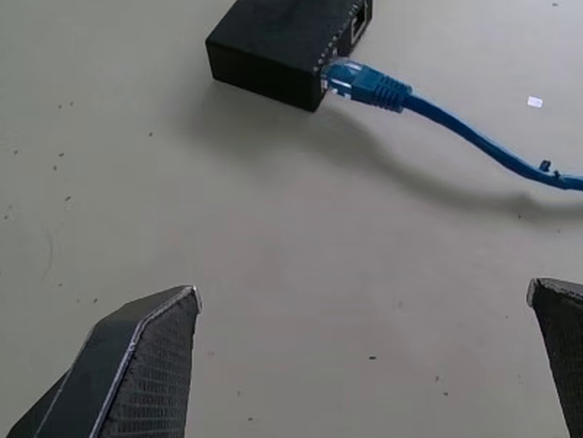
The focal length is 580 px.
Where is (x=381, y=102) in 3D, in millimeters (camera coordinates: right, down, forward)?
(33, -43, 215)

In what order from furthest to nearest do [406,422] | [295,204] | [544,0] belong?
[544,0]
[295,204]
[406,422]

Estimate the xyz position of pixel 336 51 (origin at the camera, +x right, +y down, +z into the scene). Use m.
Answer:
(0.018, -0.065, 0.228)

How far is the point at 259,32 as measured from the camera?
0.23m

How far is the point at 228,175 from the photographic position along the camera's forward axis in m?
0.21

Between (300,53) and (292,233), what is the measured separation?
0.07 m

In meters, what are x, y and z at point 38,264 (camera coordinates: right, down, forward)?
(-0.085, 0.015, 0.195)

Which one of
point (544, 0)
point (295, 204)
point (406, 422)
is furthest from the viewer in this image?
point (544, 0)

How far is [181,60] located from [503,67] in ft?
0.43

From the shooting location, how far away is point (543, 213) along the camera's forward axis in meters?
0.20

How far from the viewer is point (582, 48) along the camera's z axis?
24.3cm

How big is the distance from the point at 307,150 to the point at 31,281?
4.19 inches

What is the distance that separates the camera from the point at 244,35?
0.23 m

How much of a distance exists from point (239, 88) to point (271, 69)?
0.067ft

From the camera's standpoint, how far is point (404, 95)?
0.696 feet

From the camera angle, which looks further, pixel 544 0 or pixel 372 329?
pixel 544 0

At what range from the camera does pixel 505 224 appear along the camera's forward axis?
0.20m

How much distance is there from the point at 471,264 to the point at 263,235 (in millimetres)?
71

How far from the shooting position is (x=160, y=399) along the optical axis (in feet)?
0.26

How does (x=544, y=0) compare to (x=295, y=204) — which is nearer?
(x=295, y=204)

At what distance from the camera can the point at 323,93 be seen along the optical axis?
0.23 metres

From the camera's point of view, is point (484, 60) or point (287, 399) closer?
point (287, 399)

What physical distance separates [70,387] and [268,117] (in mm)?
172
